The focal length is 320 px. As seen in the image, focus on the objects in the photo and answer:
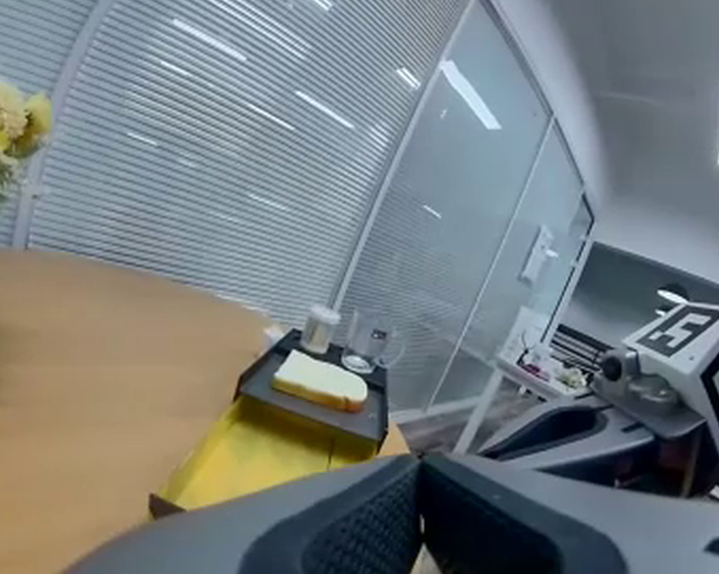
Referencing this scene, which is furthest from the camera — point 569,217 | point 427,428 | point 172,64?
point 569,217

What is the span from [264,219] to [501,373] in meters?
1.299

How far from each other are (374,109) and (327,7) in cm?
40.3

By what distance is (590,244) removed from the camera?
3.262 meters

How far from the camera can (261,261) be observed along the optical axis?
3.703 feet

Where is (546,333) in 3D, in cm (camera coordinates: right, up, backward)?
(222.1, -56.6, -340.0)

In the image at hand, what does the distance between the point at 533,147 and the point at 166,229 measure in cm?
212.8

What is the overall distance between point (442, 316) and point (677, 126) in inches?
121.23

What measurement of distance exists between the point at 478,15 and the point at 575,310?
156.05 inches

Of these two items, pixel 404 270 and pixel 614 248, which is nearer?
pixel 404 270

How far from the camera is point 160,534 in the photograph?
0.055 metres

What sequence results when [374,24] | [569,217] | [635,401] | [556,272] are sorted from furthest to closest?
[556,272] > [569,217] > [374,24] > [635,401]

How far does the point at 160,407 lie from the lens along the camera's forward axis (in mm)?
385

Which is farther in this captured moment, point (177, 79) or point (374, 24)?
point (374, 24)

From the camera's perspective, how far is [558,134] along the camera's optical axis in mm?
1997

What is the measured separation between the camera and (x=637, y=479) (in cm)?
13.0

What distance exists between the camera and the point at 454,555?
7.8 cm

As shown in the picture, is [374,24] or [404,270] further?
[404,270]

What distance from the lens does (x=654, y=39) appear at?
4.680ft

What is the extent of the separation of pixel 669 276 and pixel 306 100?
4786 mm

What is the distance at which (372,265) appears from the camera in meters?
1.431

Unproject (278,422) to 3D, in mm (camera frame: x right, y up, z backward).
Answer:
(-112, -182, -414)

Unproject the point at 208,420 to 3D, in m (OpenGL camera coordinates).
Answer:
(-0.205, -0.177, -0.401)
